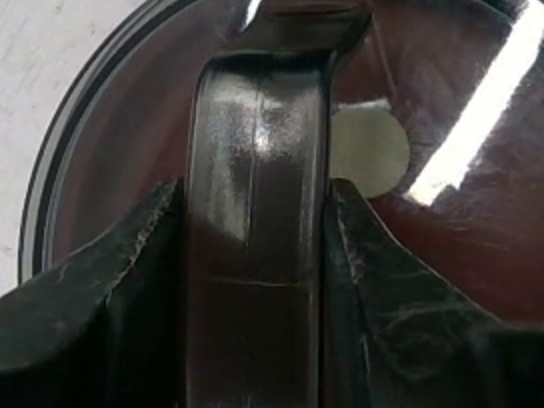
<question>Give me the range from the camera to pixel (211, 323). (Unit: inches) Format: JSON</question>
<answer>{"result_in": 4.9}</answer>
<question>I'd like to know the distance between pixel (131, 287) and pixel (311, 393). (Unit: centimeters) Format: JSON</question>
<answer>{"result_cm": 4.0}</answer>
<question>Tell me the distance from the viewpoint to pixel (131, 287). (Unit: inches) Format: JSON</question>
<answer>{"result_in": 3.7}</answer>
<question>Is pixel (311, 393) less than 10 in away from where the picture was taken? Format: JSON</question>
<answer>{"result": true}</answer>
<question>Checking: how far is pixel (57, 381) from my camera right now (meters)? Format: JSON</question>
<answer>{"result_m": 0.062}</answer>
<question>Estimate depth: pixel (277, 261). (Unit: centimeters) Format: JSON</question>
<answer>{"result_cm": 12.3}</answer>
